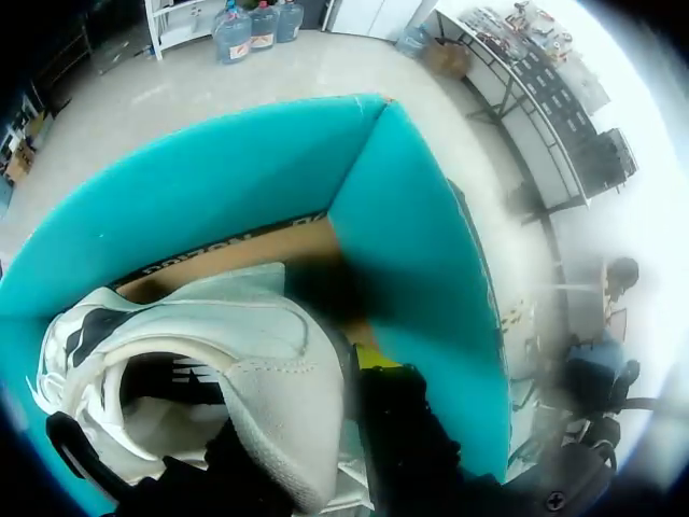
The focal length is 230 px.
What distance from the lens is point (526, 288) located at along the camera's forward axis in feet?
4.61

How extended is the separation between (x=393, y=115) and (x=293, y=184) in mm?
75

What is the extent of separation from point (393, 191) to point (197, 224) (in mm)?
125

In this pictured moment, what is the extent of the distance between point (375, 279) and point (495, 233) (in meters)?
1.67

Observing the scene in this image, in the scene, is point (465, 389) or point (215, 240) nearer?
point (465, 389)

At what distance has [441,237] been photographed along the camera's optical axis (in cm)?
9.5

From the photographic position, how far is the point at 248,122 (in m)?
0.07

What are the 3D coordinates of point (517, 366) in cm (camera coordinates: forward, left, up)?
(127.4, -147.3, -86.2)

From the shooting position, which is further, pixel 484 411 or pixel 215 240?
pixel 215 240

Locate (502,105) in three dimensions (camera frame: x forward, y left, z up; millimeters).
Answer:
(1483, -1742, 1655)

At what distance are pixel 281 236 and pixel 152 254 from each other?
12.0cm

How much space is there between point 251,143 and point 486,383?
0.16m

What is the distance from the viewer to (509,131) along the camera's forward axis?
165.2cm

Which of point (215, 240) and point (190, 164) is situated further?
point (215, 240)

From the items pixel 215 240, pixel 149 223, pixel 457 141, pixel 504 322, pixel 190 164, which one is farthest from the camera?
pixel 457 141

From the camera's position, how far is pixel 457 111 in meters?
1.55

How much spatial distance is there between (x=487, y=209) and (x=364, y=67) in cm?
151.8

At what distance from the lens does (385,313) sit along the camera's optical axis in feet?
0.58

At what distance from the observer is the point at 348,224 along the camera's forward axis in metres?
0.18

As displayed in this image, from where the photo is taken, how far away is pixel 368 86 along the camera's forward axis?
132.4 cm

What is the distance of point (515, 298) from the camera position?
1345mm

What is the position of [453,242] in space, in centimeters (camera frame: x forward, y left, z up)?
(8.9, -5.0, 0.8)

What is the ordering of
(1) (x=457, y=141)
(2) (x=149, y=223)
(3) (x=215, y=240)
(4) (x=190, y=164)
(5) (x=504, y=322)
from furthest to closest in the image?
1. (1) (x=457, y=141)
2. (5) (x=504, y=322)
3. (3) (x=215, y=240)
4. (2) (x=149, y=223)
5. (4) (x=190, y=164)
